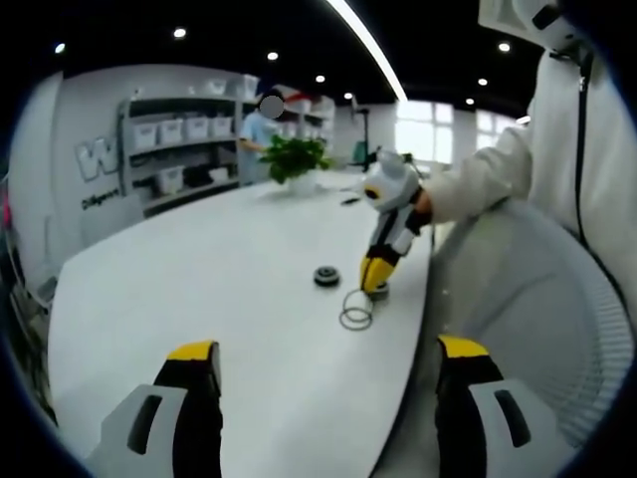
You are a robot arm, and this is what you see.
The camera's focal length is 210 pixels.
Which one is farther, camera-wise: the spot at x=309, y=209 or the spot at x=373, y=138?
the spot at x=373, y=138

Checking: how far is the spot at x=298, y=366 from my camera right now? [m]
0.2 meters

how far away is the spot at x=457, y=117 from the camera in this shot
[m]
3.6 meters

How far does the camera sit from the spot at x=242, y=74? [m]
2.5 meters

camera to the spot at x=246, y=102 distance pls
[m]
2.2 meters

